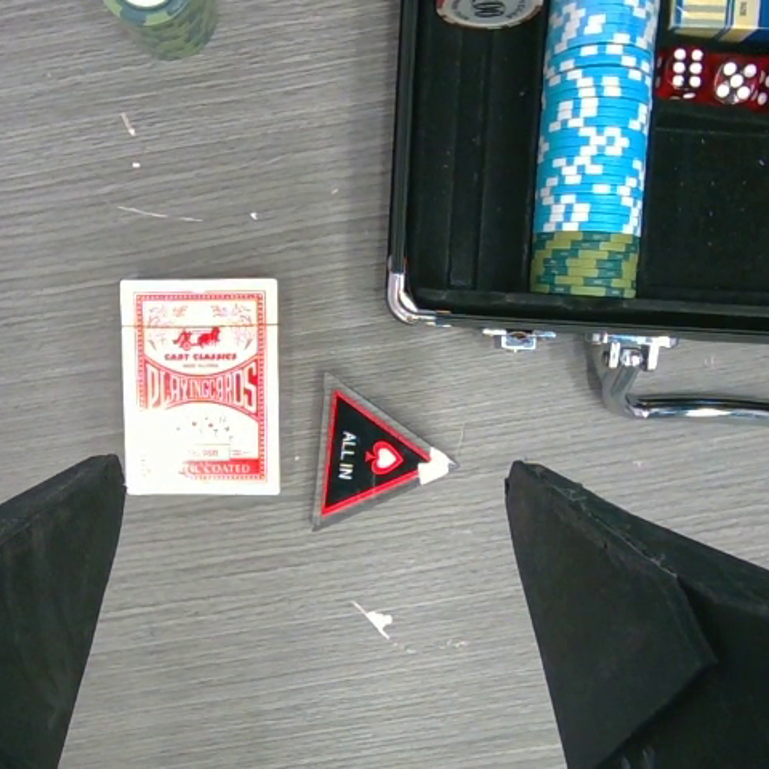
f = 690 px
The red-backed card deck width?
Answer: 6.5 centimetres.
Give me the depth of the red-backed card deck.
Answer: 28.9 centimetres.
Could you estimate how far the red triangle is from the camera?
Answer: 30.1 centimetres.
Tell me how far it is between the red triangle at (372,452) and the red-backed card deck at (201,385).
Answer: 7.9 centimetres.
